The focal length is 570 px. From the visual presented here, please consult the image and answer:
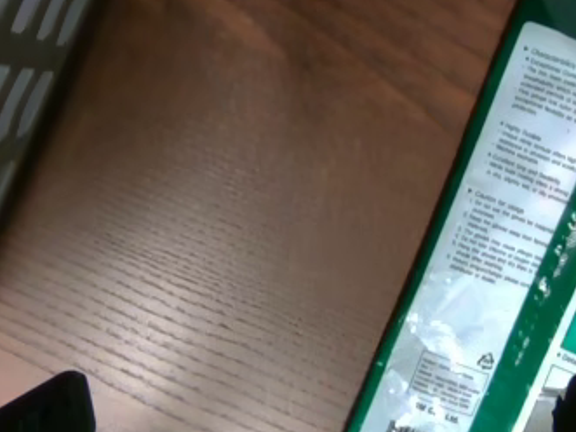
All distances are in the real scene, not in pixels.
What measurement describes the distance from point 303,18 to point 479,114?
91mm

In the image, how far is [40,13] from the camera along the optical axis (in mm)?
169

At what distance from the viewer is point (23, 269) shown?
27.0 centimetres

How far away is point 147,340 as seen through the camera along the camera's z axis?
0.905ft

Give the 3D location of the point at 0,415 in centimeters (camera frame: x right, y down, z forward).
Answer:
(-3.9, 2.7, 7.9)

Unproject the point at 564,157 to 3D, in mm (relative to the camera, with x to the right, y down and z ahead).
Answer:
(127, -27, 251)

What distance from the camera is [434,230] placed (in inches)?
10.28

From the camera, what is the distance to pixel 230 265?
27.0 centimetres

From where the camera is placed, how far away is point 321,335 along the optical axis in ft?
0.907

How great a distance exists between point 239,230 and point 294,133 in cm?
5.2

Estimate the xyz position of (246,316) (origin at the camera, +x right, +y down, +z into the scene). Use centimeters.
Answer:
(-2.0, 4.8, 27.4)

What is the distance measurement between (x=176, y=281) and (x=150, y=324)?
0.025m

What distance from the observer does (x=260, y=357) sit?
27.8 cm

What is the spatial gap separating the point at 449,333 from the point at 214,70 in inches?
6.43

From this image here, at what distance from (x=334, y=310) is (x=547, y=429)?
11.7 centimetres

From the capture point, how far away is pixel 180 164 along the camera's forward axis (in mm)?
263

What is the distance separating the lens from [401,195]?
266 mm

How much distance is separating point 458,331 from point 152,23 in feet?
0.653
